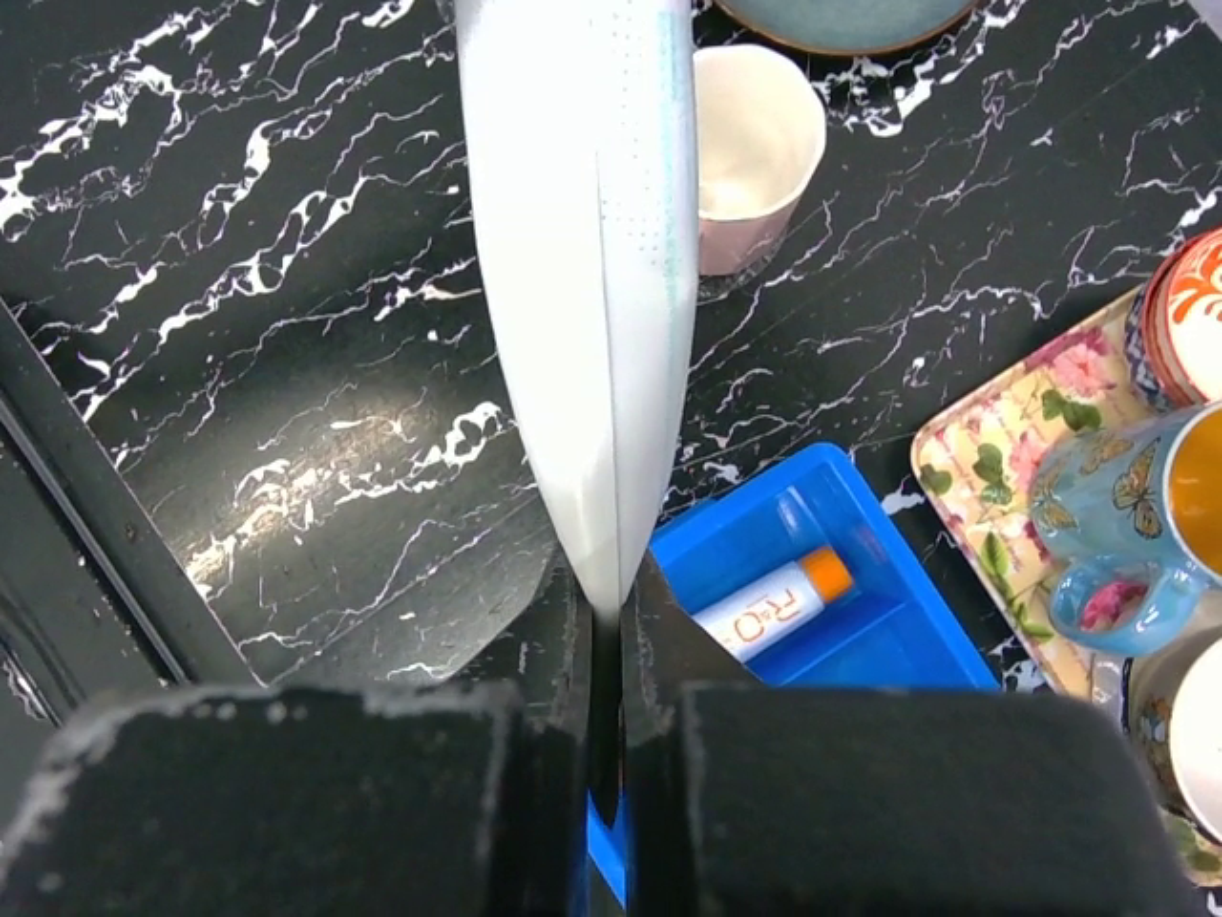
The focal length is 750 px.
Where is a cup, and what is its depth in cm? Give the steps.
Pixel: (1127, 505)
Edge pixels: (1125, 430), (1125, 654)
Size in the image = 654 - 430 = 224 px
Actual size ~ 10.5 cm
Depth = focal length * actual size / size in the image = 750 * 10.5 / 224 = 35.2 cm
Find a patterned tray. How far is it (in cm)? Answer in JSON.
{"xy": [978, 453], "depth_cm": 43.5}
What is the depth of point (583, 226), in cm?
9.8
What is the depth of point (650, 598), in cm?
10.9
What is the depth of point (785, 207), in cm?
33.5
